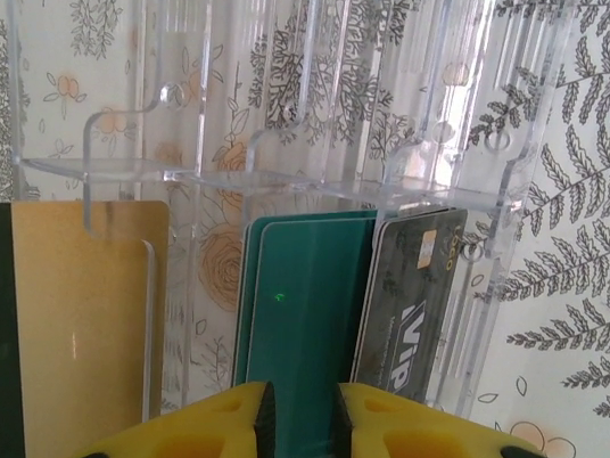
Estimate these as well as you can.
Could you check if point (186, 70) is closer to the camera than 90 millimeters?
no
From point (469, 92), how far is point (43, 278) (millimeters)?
133 millimeters
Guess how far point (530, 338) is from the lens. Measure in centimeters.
15 centimeters
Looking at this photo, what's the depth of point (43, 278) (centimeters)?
10 centimeters
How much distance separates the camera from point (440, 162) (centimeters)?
15 centimeters
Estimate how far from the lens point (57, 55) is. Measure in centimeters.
23 centimeters
